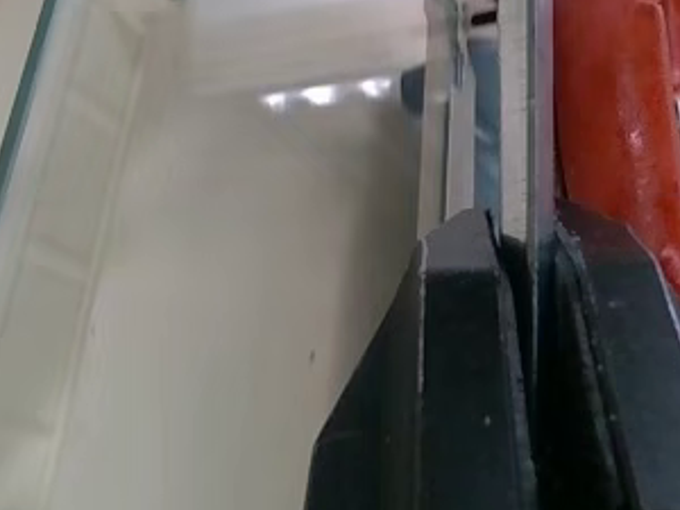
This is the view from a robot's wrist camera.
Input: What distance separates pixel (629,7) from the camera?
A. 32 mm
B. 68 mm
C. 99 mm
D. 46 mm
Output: C
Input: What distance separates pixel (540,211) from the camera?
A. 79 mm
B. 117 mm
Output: A
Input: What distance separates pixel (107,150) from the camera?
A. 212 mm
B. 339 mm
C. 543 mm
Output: A
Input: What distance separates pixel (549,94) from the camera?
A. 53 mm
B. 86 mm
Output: B
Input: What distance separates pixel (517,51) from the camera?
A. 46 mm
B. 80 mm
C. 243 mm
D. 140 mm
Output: B
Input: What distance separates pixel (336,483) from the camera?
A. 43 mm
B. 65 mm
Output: B
